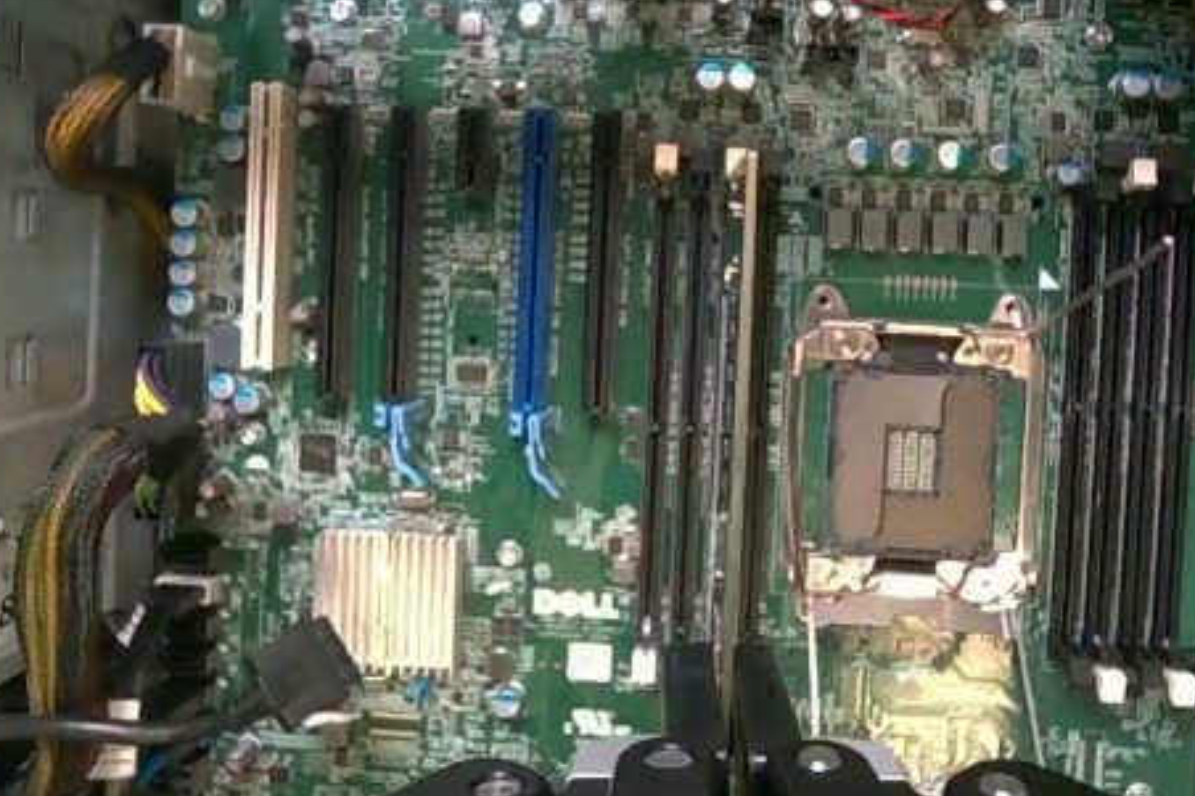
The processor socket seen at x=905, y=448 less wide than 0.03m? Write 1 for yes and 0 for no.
0
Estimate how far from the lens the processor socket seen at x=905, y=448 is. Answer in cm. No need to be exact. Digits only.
31
